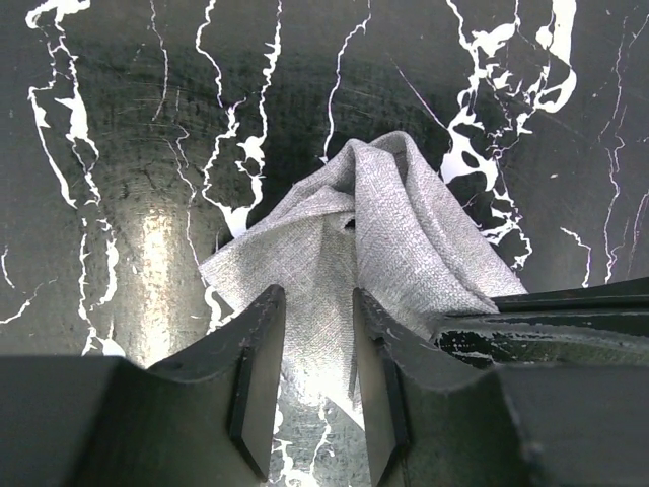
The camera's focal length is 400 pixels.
**Question:** How much more distant from the viewpoint is the point at [58, 157] than the point at [265, 462]?
**Answer:** Roughly 3.6 centimetres

**Question:** What's the as-the-crow-flies distance from the point at [313, 69] to the point at [119, 283]?
**Answer:** Roughly 11.7 centimetres

**Question:** Find the depth of the point at [313, 69].
**Answer:** Roughly 15.5 centimetres

**Question:** How far away from the viewer does the point at [38, 110] sit?
**Answer:** Roughly 14.3 centimetres

**Question:** How far does the point at [60, 267] lie from the point of view of this shot?
**Answer:** Roughly 15.6 centimetres

**Question:** Camera distance of the point at [119, 283]?
**Answer:** Roughly 16.2 centimetres

**Question:** What is the depth value of the point at [202, 333]?
**Answer:** Roughly 17.2 centimetres

